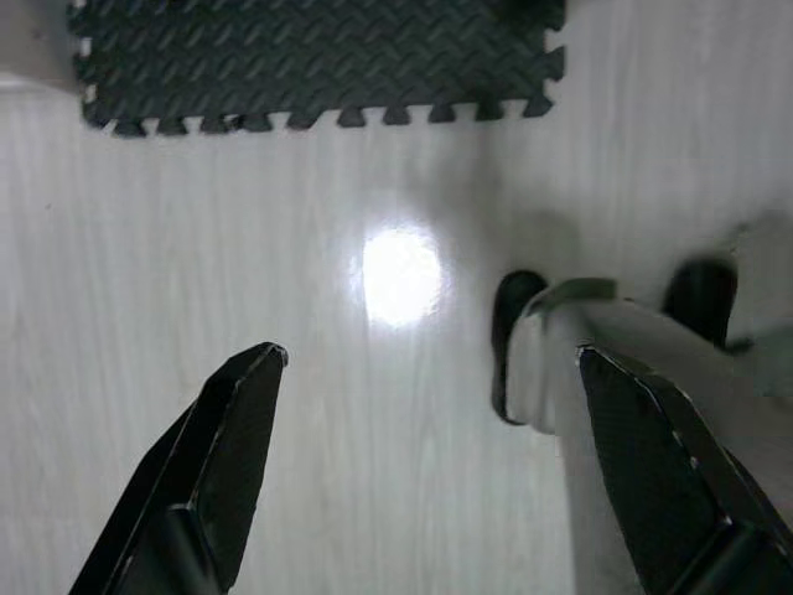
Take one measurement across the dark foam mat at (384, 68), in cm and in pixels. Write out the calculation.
Physical span: about 58.9 cm
Edges: (74, 68), (564, 68)
Apparent span = 564 - 74 = 490 px
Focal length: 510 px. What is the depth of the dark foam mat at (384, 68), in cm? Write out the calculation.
Distance = focal length * physical span / apparent span = 510 * 58.9 / 490 = 61.3 cm
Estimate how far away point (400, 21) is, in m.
0.57
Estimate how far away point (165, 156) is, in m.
0.64
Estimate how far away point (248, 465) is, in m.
0.09
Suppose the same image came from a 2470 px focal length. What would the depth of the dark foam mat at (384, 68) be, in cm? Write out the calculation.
Distance = focal length * physical span / apparent span = 2470 * 58.9 / 490 = 296.9 cm
